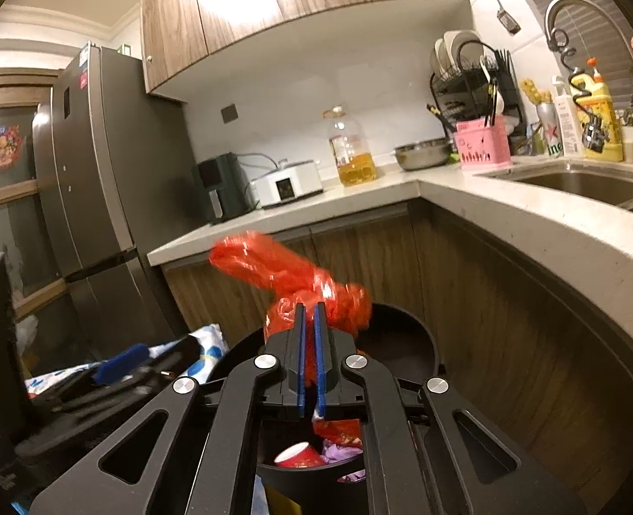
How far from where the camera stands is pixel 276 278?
0.147 meters

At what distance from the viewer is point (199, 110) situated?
118.8 cm

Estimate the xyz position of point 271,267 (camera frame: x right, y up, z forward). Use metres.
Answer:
(-0.026, -0.006, 0.150)

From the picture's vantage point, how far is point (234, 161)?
1125 mm

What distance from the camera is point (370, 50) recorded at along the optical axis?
97.9 cm

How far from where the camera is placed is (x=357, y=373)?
0.263ft

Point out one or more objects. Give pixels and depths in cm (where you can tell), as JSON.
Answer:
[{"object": "sink", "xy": [579, 184]}, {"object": "red plastic bag", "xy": [266, 261], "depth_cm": 15.0}, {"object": "red paper cup", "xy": [300, 456]}, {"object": "fridge", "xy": [94, 180], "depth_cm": 65.7}]

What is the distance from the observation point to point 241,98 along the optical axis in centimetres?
114.6

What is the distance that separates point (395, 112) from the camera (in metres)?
1.083

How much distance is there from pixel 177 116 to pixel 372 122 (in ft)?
3.397

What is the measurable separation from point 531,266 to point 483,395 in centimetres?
37.0

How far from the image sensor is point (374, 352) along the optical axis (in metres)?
0.312

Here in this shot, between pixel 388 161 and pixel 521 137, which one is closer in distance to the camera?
pixel 521 137

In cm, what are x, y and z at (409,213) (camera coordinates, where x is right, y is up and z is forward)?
(26.7, 12.3, 70.5)

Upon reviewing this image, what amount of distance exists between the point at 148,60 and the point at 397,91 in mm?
1240

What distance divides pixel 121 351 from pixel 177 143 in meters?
1.088

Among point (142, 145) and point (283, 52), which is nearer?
point (142, 145)
